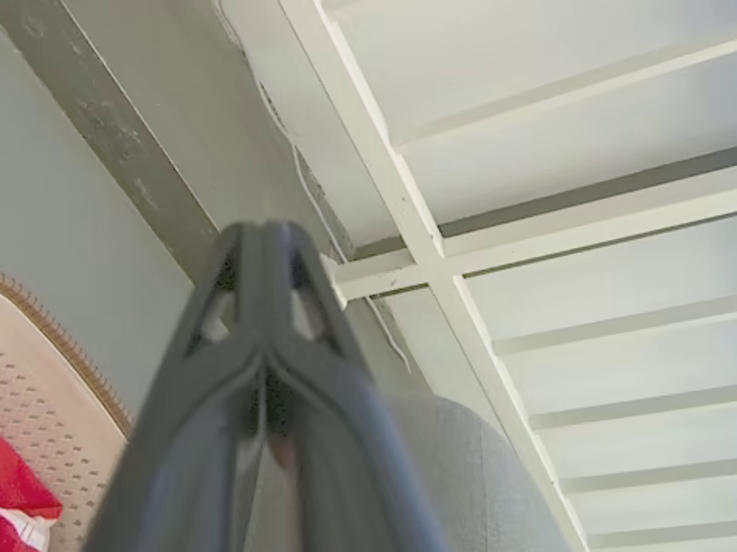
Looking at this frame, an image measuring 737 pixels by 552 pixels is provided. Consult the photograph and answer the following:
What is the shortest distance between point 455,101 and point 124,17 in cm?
48.9

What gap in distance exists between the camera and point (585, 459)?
1.370 meters

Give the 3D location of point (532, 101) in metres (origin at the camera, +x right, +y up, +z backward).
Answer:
(0.182, 0.199, -0.891)

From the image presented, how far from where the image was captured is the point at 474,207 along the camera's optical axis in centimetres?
124.0

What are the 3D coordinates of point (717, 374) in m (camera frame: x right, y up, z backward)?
(0.507, -0.142, -1.239)

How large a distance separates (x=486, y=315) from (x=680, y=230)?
0.310 m

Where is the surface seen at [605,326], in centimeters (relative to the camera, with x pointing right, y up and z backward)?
(32.3, -6.7, -114.3)

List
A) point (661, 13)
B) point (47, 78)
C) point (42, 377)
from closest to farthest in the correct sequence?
point (42, 377)
point (47, 78)
point (661, 13)

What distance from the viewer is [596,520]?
1.468m

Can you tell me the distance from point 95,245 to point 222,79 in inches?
12.54

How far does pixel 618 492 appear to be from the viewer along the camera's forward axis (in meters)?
1.408

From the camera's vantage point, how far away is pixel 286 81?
3.487 ft

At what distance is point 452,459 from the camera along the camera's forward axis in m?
0.712

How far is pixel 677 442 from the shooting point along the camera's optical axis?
1.333m

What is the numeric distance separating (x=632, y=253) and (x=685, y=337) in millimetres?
142

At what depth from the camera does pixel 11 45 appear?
68.1 cm

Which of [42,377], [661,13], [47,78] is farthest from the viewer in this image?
[661,13]

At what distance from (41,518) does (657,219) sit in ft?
2.527

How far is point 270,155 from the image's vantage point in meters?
1.041

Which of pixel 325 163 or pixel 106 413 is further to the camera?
pixel 325 163

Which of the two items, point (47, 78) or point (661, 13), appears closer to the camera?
point (47, 78)

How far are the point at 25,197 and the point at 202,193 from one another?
218 millimetres
